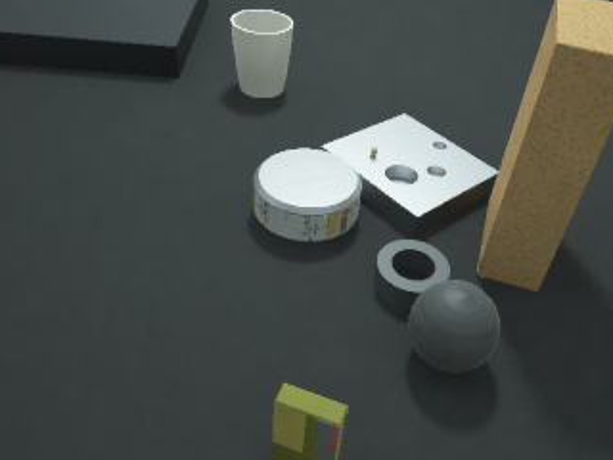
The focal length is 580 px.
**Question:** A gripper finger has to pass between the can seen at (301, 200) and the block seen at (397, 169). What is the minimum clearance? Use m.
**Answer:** 0.008

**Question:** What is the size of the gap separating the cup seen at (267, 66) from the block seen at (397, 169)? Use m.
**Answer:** 0.119

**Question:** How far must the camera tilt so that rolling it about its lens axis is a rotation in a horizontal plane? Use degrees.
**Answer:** 48

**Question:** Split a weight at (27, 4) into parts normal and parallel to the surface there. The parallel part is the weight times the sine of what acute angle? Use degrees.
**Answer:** 0

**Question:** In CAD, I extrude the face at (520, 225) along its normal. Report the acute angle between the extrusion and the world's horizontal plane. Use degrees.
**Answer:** 0

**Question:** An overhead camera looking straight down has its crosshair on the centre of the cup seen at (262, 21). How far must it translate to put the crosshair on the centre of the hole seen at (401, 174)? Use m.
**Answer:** 0.218

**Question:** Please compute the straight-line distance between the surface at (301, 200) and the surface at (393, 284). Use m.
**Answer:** 0.095

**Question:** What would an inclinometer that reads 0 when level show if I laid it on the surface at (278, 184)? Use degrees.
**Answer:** 0

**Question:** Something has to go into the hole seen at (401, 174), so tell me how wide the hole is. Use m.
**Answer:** 0.029

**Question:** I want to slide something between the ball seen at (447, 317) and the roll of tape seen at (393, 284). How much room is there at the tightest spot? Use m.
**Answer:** 0.011

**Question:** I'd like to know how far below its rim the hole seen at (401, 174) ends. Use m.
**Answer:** 0.013

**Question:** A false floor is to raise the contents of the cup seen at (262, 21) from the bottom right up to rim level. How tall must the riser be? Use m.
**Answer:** 0.066

